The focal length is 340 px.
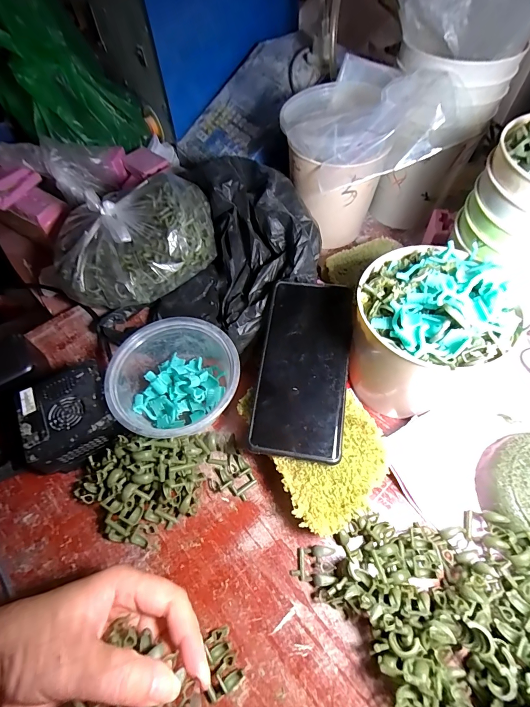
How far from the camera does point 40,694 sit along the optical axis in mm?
167

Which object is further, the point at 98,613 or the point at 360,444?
the point at 360,444

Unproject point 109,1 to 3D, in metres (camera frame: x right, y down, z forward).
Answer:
(-0.272, -0.615, 0.587)

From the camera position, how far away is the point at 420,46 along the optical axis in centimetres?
32.9

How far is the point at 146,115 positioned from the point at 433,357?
637mm

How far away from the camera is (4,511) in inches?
11.68

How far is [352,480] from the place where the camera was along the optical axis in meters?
0.275

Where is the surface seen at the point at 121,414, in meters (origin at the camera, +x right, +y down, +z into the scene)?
(-0.119, 0.050, 0.280)

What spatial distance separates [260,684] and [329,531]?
0.110 m

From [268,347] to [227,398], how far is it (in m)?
0.059

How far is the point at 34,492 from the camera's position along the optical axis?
30.5 cm

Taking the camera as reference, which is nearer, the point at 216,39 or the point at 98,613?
the point at 98,613

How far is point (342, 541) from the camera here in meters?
0.274

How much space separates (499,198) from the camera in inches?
9.86

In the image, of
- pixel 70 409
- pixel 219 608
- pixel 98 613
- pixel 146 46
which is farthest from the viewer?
pixel 146 46

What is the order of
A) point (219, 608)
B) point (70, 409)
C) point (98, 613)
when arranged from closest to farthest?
point (98, 613) < point (219, 608) < point (70, 409)

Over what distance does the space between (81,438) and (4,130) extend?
0.612 meters

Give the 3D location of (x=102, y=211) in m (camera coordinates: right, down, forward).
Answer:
(-0.177, -0.154, 0.366)

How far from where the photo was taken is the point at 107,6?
1.987ft

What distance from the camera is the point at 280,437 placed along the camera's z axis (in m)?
0.274

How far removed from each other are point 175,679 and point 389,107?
440mm

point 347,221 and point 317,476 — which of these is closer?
point 317,476

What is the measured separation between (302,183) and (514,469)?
0.343 m
